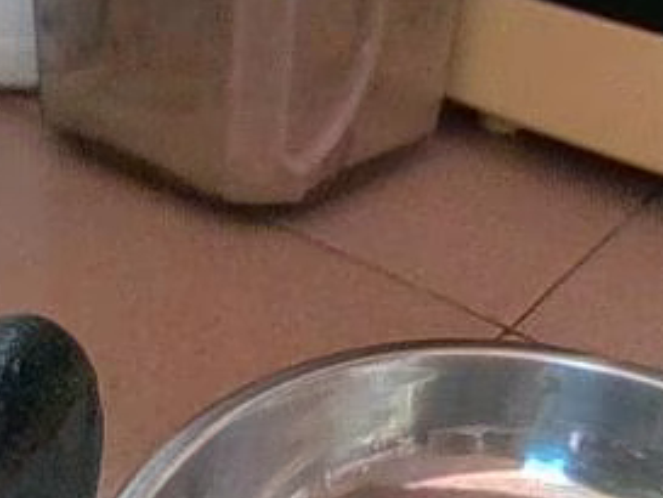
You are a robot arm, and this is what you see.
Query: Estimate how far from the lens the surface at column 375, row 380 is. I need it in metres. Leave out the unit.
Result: 0.215
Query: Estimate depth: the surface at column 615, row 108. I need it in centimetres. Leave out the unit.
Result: 34.1
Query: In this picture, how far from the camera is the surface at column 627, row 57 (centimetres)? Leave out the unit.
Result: 33.2
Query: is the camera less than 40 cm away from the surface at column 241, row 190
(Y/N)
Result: Y
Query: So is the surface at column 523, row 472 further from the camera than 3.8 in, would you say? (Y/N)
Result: Y
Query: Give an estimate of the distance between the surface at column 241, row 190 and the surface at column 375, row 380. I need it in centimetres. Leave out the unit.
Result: 11.1
